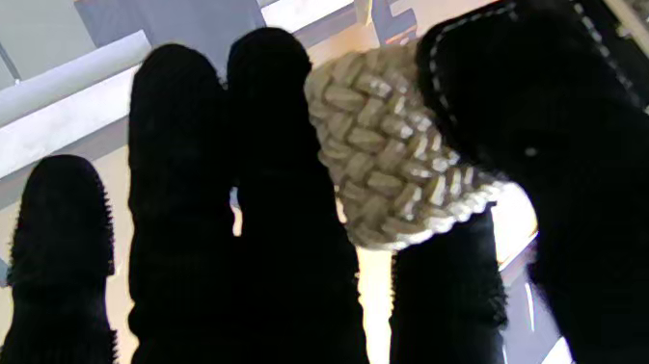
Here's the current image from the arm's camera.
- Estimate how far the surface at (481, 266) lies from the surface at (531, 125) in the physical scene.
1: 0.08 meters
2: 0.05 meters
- 2: 0.05 meters
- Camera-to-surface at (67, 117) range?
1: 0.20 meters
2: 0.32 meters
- 2: 0.32 meters
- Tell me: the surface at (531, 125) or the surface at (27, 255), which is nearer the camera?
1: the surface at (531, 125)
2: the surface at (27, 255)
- 1: the surface at (531, 125)
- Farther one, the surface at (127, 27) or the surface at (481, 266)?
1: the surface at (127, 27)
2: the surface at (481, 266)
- 1: the surface at (127, 27)
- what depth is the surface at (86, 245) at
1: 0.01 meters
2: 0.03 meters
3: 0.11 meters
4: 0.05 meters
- 3: 0.11 meters
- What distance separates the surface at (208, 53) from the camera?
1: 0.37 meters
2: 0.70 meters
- 1: 0.37 meters
